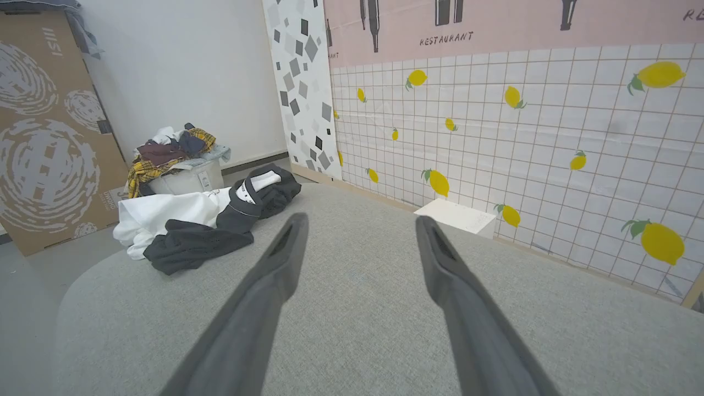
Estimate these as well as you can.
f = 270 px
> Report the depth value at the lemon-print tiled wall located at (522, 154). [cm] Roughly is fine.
around 72 centimetres
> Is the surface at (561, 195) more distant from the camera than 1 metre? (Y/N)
N
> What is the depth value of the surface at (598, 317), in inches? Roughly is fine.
around 9 inches
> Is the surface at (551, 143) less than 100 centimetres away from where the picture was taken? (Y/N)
Y
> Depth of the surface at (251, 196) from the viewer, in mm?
around 450 millimetres
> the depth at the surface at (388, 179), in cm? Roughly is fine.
around 114 centimetres
